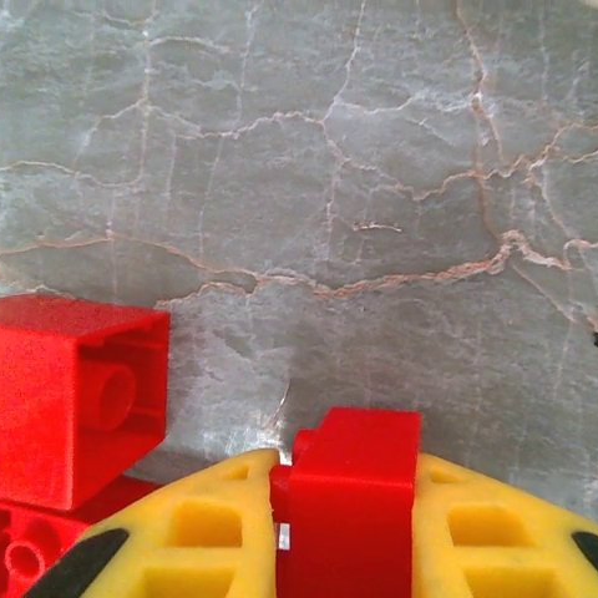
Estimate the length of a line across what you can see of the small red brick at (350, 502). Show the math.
Actual size ≈ 2.0 cm
Opposite edges: (272, 502), (412, 502)
Apparent size = 412 - 272 = 140 px
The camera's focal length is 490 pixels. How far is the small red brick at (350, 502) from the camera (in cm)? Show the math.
Distance from the camera = focal length × actual size / apparent size = 490 × 2.0 / 140 = 7.0 cm
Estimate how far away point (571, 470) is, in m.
0.101
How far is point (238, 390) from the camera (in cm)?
11.1
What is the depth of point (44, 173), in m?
0.113
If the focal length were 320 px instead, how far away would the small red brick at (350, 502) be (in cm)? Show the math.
Distance from the camera = focal length × actual size / apparent size = 320 × 2.0 / 140 = 4.6 cm
